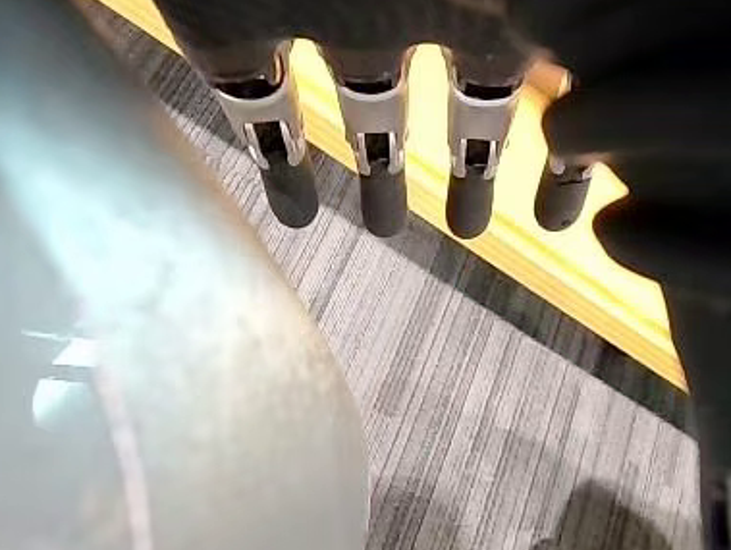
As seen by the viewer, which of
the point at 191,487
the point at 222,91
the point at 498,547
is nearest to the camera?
the point at 191,487

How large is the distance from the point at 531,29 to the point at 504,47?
3.1 centimetres

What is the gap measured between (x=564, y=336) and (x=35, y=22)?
70.2cm

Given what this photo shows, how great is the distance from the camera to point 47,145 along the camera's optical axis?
0.090m

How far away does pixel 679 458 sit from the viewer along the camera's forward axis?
2.398ft

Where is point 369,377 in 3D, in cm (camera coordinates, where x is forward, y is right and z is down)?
(62.3, 0.5, 11.2)

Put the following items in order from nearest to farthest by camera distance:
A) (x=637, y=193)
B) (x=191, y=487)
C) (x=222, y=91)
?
(x=637, y=193) < (x=191, y=487) < (x=222, y=91)

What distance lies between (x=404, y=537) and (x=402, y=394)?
149 mm

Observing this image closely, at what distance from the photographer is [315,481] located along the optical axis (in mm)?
108

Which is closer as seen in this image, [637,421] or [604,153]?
[604,153]

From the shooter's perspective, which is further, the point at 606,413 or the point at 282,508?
the point at 606,413

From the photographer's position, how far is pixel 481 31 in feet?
0.287

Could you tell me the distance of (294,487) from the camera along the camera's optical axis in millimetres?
104

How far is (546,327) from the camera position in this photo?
0.711 meters

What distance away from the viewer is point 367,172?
172 mm

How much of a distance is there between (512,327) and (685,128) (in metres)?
0.667

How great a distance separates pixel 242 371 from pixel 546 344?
0.661 m

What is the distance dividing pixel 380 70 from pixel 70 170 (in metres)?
0.059

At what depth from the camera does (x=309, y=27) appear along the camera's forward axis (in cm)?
9.3

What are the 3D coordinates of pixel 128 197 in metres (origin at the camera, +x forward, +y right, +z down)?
(0.093, -0.035, -0.011)

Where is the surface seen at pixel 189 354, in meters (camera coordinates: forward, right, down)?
(0.093, -0.026, 0.012)

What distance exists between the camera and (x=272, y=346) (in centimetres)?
10.2

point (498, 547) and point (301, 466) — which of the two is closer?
point (301, 466)
